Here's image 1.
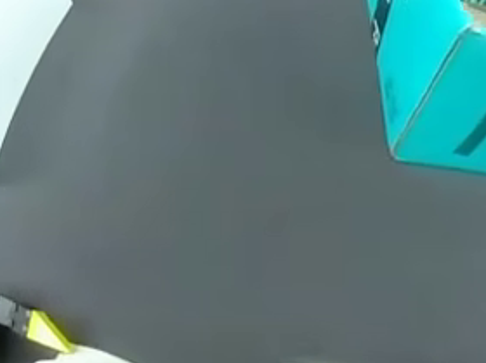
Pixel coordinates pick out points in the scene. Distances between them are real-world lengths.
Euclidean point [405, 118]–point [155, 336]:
249 mm
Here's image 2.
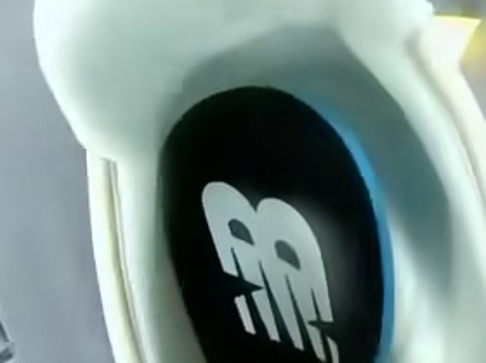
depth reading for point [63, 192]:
162 mm
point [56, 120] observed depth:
167 mm
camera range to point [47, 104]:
170 mm
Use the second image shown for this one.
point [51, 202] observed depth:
163 mm
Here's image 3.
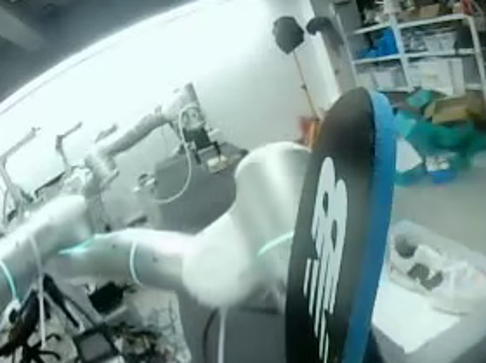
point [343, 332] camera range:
82 mm
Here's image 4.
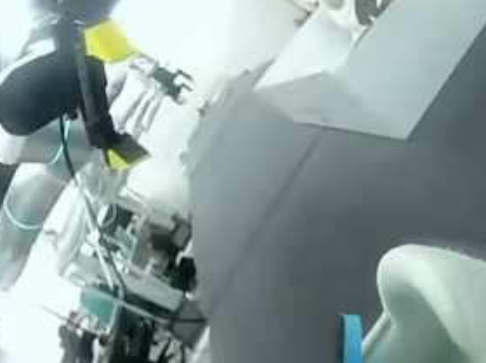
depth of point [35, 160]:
462 mm
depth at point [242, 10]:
4476 mm
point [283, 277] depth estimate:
403 mm
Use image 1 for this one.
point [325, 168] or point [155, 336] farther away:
point [325, 168]
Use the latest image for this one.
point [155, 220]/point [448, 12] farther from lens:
point [155, 220]
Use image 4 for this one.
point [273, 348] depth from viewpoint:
345 mm
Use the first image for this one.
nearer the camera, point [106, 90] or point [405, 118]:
point [405, 118]
